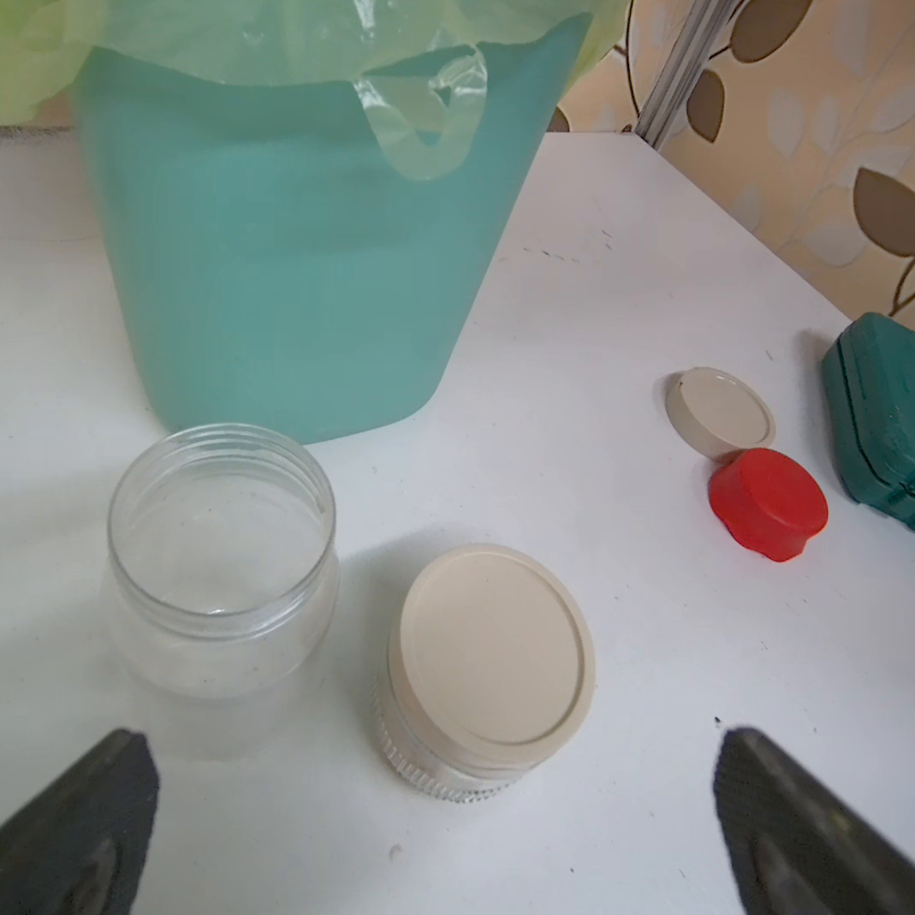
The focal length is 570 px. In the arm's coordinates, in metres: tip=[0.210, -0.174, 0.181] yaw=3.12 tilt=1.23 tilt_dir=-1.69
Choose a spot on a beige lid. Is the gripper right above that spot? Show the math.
Beige lid: pixel (492, 643)
Spot straight below the gripper: (313, 891)
Error right in the picture ≈ 0.050 m
Error up in the picture ≈ 0.066 m
Picture right, in the arm's axes = (cos(yaw), sin(yaw)) = (cos(3.12), sin(3.12)) = (-1.000, 0.022)
Picture up, in the arm's axes = (-sin(yaw), cos(yaw)) = (-0.022, -1.000)
Move = error right × picture right + error up × picture up = 0.050 × (-1.000, 0.022) + 0.066 × (-0.022, -1.000) = (-0.051, -0.065) m
Goal = tip + move = (0.210, -0.174) + (-0.051, -0.065) = (0.159, -0.239) m
Distance to move = √((-0.051)² + (-0.065)²) = 0.083 m
Lined up (within 0.02 m)? 0.083 ≥ 0.02, so no
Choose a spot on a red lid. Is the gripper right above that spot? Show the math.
Red lid: pixel (766, 496)
Spot straight below the gripper: (313, 891)
Error right in the picture ≈ 0.259 m
Error up in the picture ≈ 0.196 m
Picture right, in the arm's axes = (cos(yaw), sin(yaw)) = (cos(3.12), sin(3.12)) = (-1.000, 0.022)
Picture up, in the arm's axes = (-sin(yaw), cos(yaw)) = (-0.022, -1.000)
Move = error right × picture right + error up × picture up = 0.259 × (-1.000, 0.022) + 0.196 × (-0.022, -1.000) = (-0.263, -0.190) m
Goal = tip + move = (0.210, -0.174) + (-0.263, -0.190) = (-0.053, -0.364) m
Distance to move = √((-0.263)² + (-0.190)²) = 0.324 m
Lined up (within 0.02 m)? 0.324 ≥ 0.02, so no
